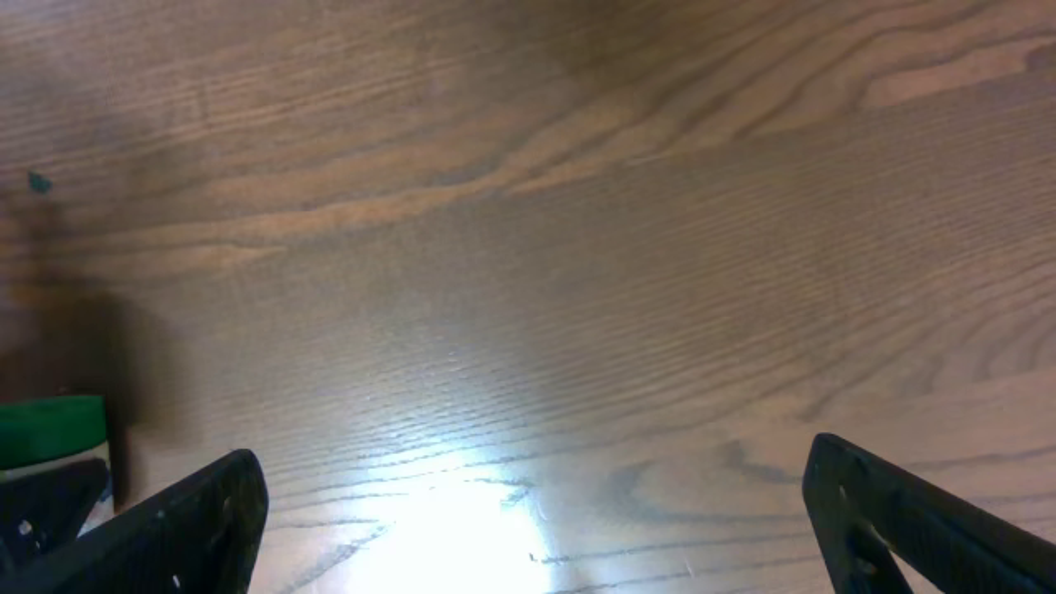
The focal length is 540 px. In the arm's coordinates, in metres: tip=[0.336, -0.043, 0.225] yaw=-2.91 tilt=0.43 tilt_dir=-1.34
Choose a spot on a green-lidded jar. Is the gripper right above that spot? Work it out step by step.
Green-lidded jar: pixel (53, 428)
Going straight down, the gripper lands at: (525, 353)
Gap right in the image ≈ -0.251 m
Gap up in the image ≈ -0.035 m
Image right, in the arm's axes = (cos(yaw), sin(yaw)) = (cos(-2.91), sin(-2.91)) = (-0.973, -0.230)
Image up, in the arm's axes = (-sin(yaw), cos(yaw)) = (0.230, -0.973)
Move = gap right × image right + gap up × image up = -0.251 × (-0.973, -0.230) + (-0.035) × (0.230, -0.973) = (0.236, 0.092) m
Target = tip + move = (0.336, -0.043) + (0.236, 0.092) = (0.572, 0.049) m
Distance to move = √(0.236² + 0.092²) = 0.253 m
Lined up (within 0.02 m)? 0.253 ≥ 0.02, so no
